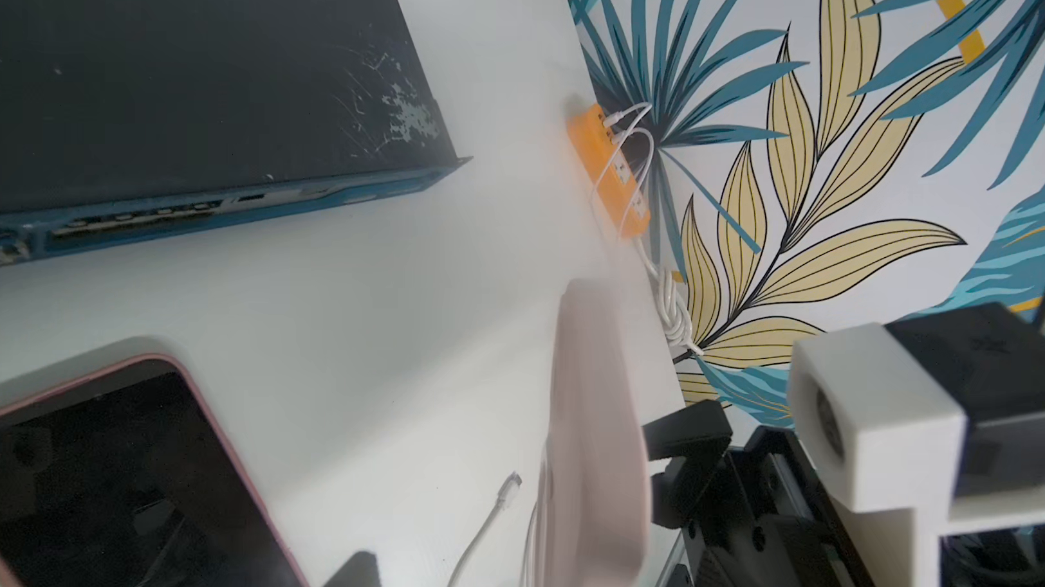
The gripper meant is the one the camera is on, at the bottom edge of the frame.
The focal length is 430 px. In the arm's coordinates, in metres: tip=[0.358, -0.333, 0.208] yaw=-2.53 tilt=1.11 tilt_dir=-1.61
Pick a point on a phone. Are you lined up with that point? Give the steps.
Phone: pixel (97, 491)
Where the gripper would land if it went straight down: (242, 521)
Error right in the image ≈ -0.052 m
Error up in the image ≈ 0.013 m
Image right, in the arm's axes = (cos(yaw), sin(yaw)) = (cos(-2.53), sin(-2.53)) = (-0.819, -0.574)
Image up, in the arm's axes = (-sin(yaw), cos(yaw)) = (0.574, -0.819)
Move = error right * image right + error up * image up = -0.052 * (-0.819, -0.574) + 0.013 * (0.574, -0.819) = (0.050, 0.019) m
New position = tip + move = (0.358, -0.333) + (0.050, 0.019) = (0.408, -0.314) m
Distance to move = sqrt(0.050^2 + 0.019^2) = 0.053 m
Lined up (within 0.02 m)? 0.053 >= 0.02, so no
